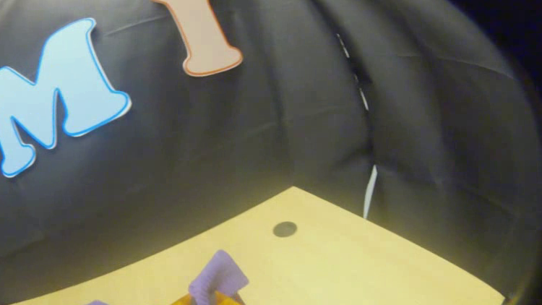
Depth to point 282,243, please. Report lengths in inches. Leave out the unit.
17.0

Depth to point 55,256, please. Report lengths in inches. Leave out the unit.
12.3

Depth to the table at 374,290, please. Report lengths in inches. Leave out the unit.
10.9

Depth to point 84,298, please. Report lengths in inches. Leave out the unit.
11.1

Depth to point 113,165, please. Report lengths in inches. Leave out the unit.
15.1

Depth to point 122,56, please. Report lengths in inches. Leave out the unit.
14.1

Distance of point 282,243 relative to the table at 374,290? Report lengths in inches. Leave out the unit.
8.6

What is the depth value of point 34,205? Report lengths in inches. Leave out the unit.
11.4

